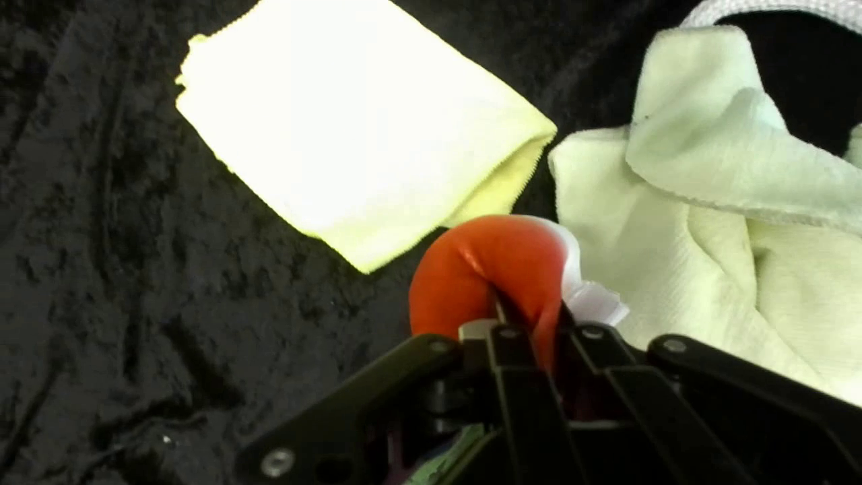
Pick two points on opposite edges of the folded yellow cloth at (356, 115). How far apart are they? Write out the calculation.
Actual span ≈ 12.7 cm
Opposite edges: (283, 219), (422, 25)
Span in the image = √((422 − 283)² + (219 − 25)²) = 239 px
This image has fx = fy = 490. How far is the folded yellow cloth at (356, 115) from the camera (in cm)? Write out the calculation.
Distance from the camera = focal length × actual span ÷ span in the image = 490 × 12.7 ÷ 239 = 26.0 cm
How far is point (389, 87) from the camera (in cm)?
26.6
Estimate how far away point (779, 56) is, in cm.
27.3
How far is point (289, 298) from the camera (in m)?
0.314
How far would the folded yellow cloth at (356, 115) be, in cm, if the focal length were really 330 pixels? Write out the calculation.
Distance from the camera = focal length × actual span ÷ span in the image = 330 × 12.7 ÷ 239 = 17.5 cm
